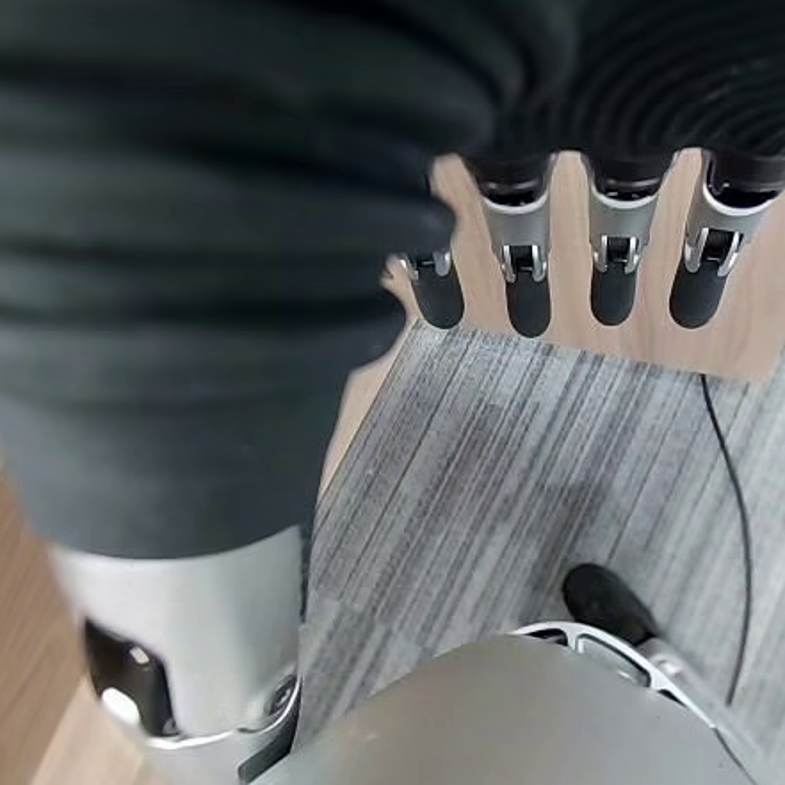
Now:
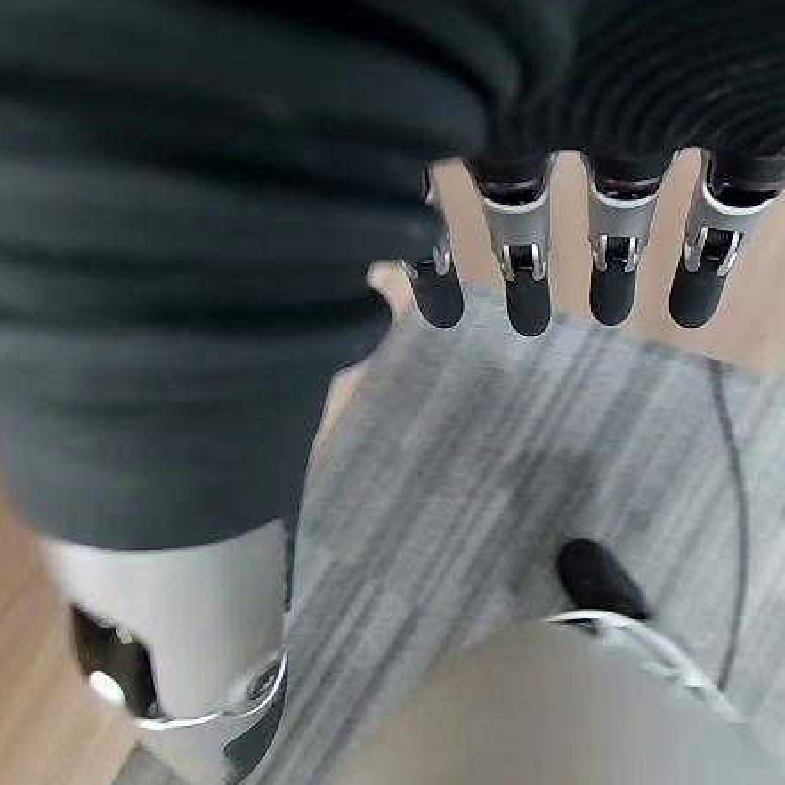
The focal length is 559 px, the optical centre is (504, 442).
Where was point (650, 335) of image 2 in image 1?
[636, 356]
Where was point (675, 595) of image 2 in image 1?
[685, 612]
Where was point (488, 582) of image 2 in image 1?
[495, 617]
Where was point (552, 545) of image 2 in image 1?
[556, 573]
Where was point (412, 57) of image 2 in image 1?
on the gripper
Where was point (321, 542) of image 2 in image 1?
[329, 592]
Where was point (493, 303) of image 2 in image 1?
[481, 341]
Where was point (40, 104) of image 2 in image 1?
on the gripper
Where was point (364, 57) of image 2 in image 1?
on the gripper
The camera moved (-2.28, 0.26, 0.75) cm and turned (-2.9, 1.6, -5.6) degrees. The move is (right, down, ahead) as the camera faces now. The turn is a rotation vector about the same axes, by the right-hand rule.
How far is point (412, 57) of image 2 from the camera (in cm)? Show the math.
Same point in image 1: it moves with the camera, so can't triangulate
Estimated depth: about 4.7 cm
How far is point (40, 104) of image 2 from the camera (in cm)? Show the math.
Same point in image 1: it moves with the camera, so can't triangulate
Estimated depth: about 3.7 cm
